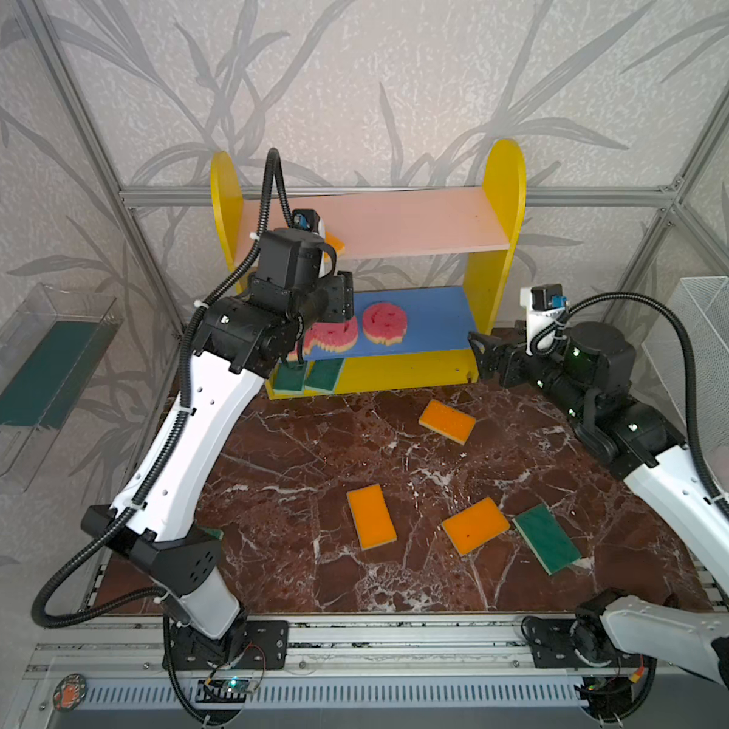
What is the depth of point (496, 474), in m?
0.960
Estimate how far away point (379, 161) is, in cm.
93.5
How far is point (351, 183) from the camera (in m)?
0.967
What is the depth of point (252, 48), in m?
0.778
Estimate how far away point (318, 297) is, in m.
0.572
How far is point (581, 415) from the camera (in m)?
0.542
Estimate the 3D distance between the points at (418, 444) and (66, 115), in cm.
93.8
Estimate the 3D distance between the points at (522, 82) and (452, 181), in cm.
21.7
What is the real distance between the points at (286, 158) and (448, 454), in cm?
71.7
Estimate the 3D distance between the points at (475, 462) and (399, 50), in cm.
80.8
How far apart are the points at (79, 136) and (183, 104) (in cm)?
20.7
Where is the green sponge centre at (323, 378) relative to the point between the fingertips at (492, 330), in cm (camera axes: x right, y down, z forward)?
-31.0, 8.8, 39.2
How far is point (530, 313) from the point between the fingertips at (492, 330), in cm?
11.1
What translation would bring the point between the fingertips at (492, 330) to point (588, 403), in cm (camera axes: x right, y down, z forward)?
6.9, 10.1, -16.9
